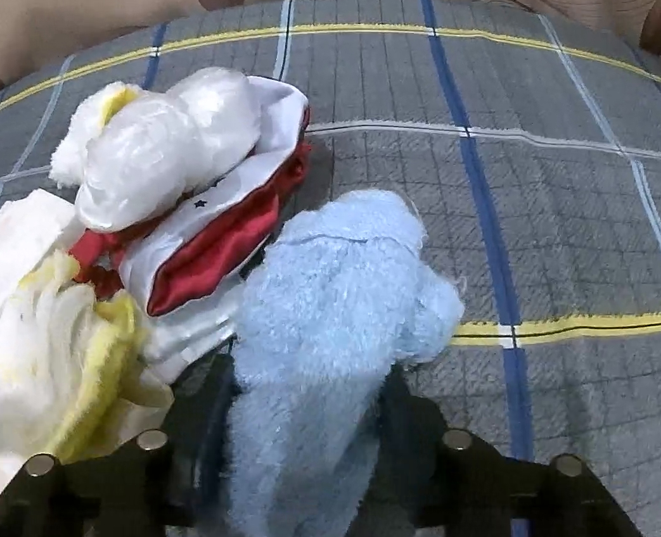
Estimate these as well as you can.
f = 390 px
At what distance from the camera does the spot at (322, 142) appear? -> about 18.6 cm
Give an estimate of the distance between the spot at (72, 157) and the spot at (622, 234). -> about 27.0 cm
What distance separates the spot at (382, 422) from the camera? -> about 9.3 cm
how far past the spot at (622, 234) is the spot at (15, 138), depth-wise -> about 8.8 cm
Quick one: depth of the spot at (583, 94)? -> about 20.1 cm
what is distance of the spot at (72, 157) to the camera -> about 15.9 cm
